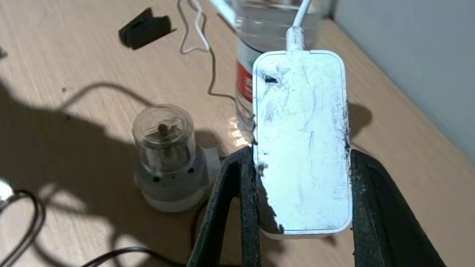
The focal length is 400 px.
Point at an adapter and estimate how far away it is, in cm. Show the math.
Position in the image: (302, 143)
Edge pixels: (254, 134), (348, 129)
Apparent size = sqrt((348 - 254)^2 + (134 - 129)^2) = 94 px
True size ≈ 2.6 cm
Depth = focal length * true size / apparent size = 400 * 2.6 / 94 = 11.1 cm
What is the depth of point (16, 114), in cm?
43.0
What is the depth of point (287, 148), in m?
0.111
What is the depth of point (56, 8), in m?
0.549
